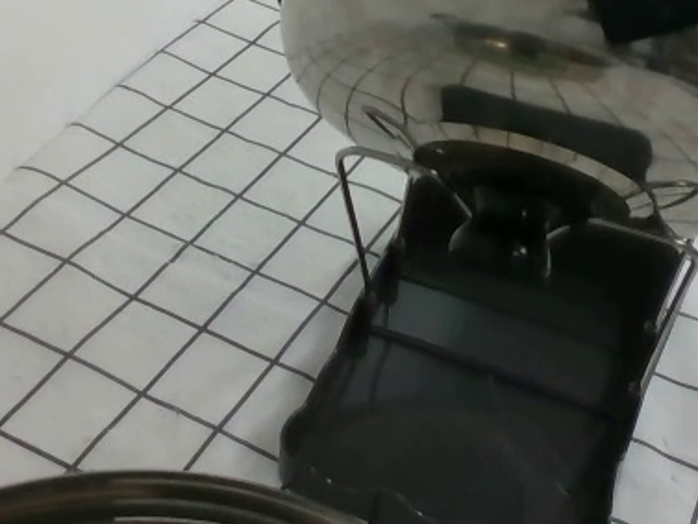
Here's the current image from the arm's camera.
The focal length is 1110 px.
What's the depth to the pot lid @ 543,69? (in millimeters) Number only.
363
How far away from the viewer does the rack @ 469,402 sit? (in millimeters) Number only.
564
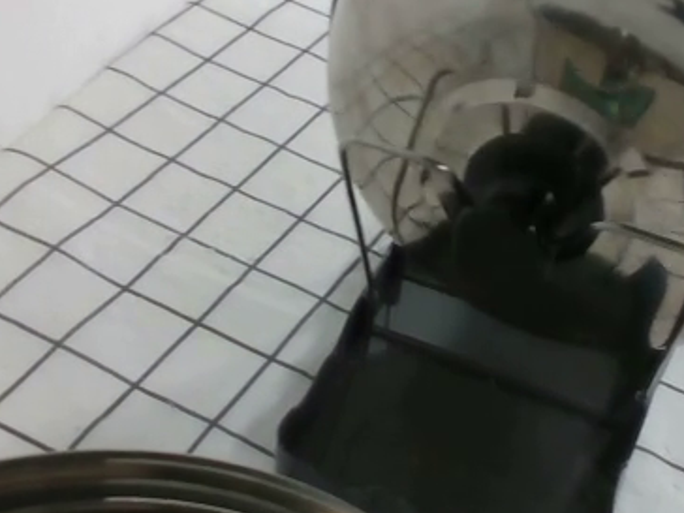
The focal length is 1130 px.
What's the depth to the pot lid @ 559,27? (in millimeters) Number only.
374
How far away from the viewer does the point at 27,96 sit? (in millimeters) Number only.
671
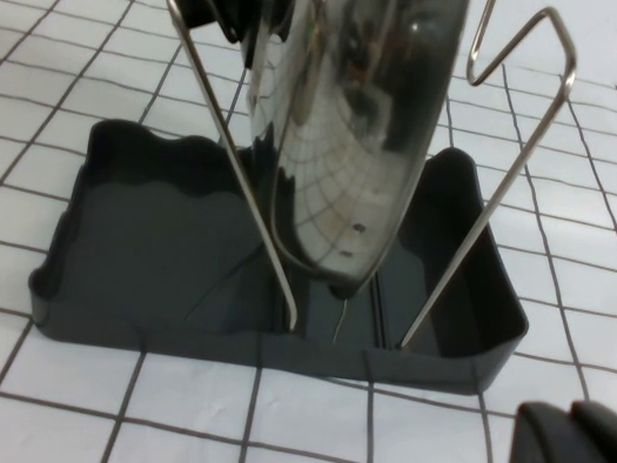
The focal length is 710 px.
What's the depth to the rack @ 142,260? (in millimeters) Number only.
339
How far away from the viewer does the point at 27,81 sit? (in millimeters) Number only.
434
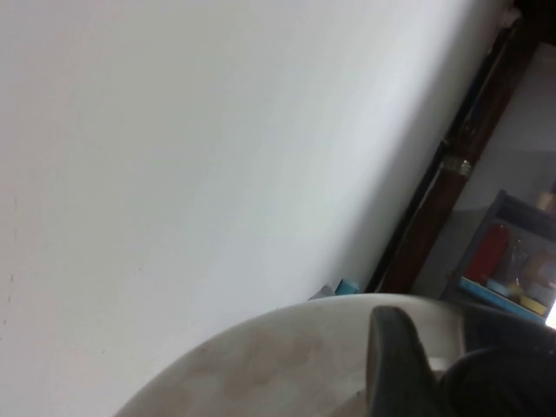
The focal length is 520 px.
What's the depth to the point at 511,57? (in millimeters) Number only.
3062
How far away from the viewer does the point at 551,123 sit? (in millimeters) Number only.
3195
